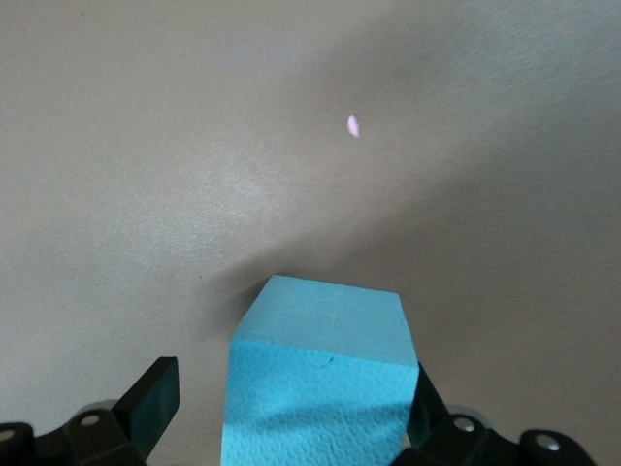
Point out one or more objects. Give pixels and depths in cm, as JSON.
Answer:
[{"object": "light blue block", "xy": [319, 384], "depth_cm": 11.9}]

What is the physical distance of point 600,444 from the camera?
0.594 feet

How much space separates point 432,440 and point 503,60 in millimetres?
139

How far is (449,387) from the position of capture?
0.597 ft

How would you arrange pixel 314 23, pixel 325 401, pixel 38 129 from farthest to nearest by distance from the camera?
pixel 38 129, pixel 314 23, pixel 325 401

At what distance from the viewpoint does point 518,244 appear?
0.163m

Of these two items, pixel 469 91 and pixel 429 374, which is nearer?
pixel 469 91

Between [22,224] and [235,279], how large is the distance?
108 mm

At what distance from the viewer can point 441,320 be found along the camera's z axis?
0.174 meters

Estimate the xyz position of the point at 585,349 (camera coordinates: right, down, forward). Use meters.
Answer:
(0.125, 0.051, 0.171)

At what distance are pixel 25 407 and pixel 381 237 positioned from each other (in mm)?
217

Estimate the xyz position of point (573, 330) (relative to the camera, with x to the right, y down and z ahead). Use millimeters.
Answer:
(118, 43, 170)

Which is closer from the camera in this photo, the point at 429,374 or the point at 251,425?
the point at 251,425

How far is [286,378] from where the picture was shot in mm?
120

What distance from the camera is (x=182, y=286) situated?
0.597 feet

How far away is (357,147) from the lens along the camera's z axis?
15.9cm

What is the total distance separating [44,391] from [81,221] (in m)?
0.102

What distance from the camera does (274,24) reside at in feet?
0.495
